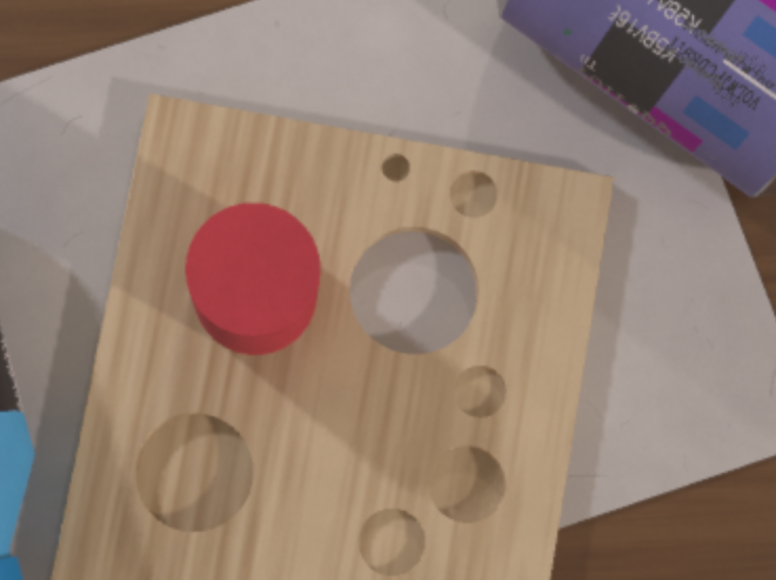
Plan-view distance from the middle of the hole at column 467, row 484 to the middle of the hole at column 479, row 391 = 34 mm
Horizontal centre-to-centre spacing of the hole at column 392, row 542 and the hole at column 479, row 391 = 64 mm
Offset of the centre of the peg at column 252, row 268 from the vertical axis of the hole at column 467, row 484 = 105 mm
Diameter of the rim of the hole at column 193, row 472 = 44 mm
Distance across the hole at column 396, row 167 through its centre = 11 mm
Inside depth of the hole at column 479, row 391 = 3 mm
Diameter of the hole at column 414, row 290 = 48 mm
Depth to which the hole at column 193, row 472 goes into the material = 7 mm
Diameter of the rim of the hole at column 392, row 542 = 25 mm
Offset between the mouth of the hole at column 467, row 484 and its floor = 6 mm
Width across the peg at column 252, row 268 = 46 mm
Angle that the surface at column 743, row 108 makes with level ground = 39 degrees
